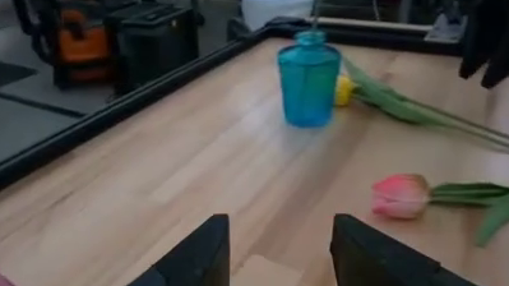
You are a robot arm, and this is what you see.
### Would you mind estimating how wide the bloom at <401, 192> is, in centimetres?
about 4.2 cm

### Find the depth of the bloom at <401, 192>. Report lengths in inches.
about 12.8 in

